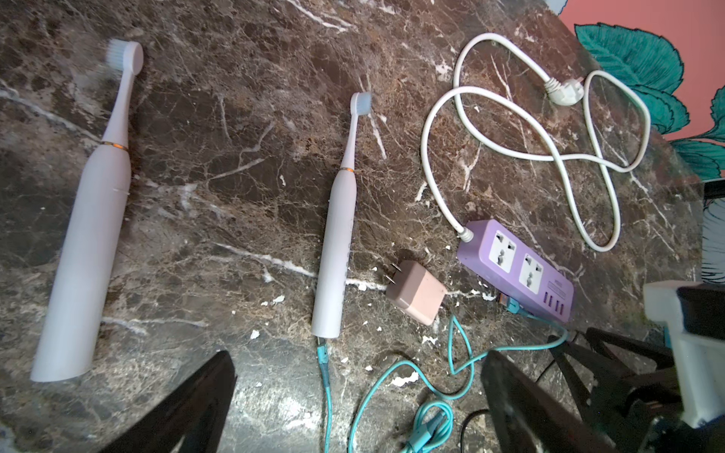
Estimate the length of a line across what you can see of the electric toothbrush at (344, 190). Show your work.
Physical size: about 20.8 cm
Opposite edges: (324, 337), (358, 93)
Apparent size = sqrt((358 - 324)^2 + (337 - 93)^2) = 246 px
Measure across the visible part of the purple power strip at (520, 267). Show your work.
Physical size: about 5.7 cm
Opposite edges: (502, 292), (533, 251)
Apparent size = sqrt((533 - 502)^2 + (292 - 251)^2) = 51 px
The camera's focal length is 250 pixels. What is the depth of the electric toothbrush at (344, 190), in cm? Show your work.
Distance from the camera = focal length * physical size / apparent size = 250 * 20.8 / 246 = 21.1 cm
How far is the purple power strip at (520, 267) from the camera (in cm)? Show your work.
Distance from the camera = focal length * physical size / apparent size = 250 * 5.7 / 51 = 27.9 cm
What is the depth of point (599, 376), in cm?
22.0
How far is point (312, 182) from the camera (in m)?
0.24
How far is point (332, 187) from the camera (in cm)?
23.0
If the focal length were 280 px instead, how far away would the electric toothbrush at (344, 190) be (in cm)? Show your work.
Distance from the camera = focal length * physical size / apparent size = 280 * 20.8 / 246 = 23.7 cm
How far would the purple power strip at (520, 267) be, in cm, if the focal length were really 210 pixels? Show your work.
Distance from the camera = focal length * physical size / apparent size = 210 * 5.7 / 51 = 23.5 cm
